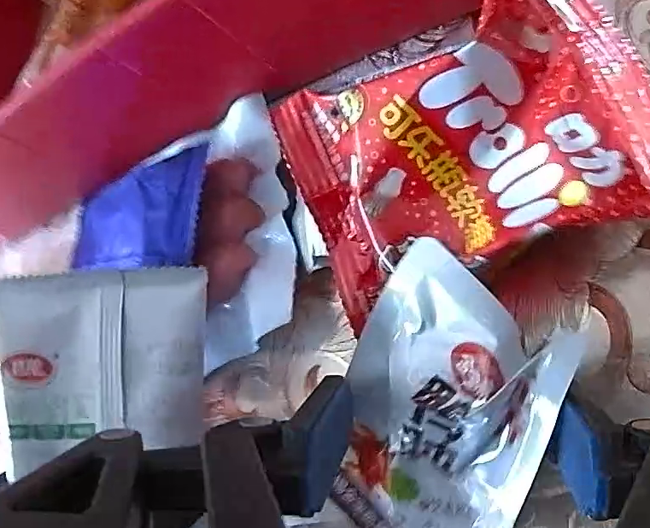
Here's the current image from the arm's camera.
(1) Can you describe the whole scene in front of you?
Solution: Several packaged snacks lie on a patterned surface, including a shiny red candy bag, a silvery-white pouch, a blue packet and a pale grey packet with a red oval logo. A large red object, which looks like the side of a box or tray, crosses the upper left. My dark gripper fingers with blue pads reach in from the bottom, on either side of the silvery-white pouch.
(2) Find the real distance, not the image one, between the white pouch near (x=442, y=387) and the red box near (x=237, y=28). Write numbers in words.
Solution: one hundred twenty-eight millimetres
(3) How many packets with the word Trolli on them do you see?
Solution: I see one packet with the word Trolli on it.
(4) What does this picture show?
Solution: It shows my gripper positioned around a silvery-white pouch among assorted snack packets on a patterned surface, next to a large red object.
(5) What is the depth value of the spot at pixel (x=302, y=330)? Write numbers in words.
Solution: two hundred four millimetres
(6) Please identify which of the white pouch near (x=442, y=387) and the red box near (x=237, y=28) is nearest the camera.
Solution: the white pouch
